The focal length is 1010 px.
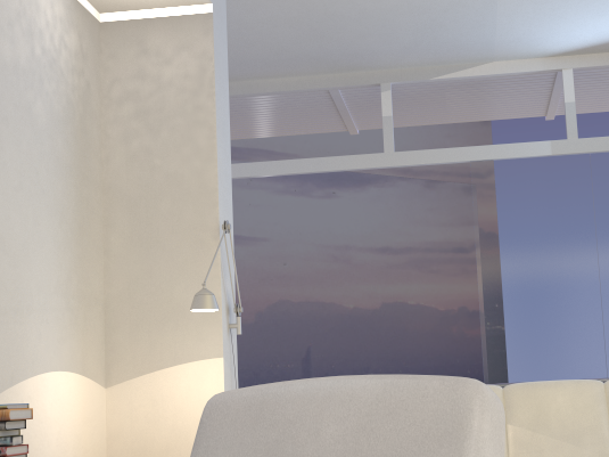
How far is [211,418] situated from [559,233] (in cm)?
657

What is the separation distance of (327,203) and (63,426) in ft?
29.5

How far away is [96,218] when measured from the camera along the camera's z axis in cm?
604

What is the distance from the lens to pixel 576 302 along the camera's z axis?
8124 mm

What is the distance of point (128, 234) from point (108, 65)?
1056 millimetres

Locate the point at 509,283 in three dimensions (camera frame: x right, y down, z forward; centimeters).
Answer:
(169, 45, 825)

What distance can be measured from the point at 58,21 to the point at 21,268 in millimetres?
1508

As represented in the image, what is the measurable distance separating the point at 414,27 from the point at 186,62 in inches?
87.0

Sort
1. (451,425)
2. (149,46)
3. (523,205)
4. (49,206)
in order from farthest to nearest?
(523,205), (149,46), (49,206), (451,425)

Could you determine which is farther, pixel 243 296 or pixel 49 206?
pixel 243 296

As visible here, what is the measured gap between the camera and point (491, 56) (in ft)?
27.5

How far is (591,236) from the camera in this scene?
8188 millimetres

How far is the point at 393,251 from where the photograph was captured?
572 inches

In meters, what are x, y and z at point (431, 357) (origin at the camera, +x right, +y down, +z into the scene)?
(1.86, 1.88, 14.57)

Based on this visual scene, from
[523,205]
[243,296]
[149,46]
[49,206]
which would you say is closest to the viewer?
[49,206]

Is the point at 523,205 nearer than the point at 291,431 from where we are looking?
No

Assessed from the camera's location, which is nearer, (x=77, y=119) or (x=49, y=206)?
(x=49, y=206)

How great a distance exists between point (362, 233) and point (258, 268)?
176 cm

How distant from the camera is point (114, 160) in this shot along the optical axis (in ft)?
20.3

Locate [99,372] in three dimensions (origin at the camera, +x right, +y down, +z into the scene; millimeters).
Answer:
(-1182, 832, 5908)

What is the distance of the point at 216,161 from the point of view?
6090 mm

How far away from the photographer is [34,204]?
5.22 metres

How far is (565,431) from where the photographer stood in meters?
5.50
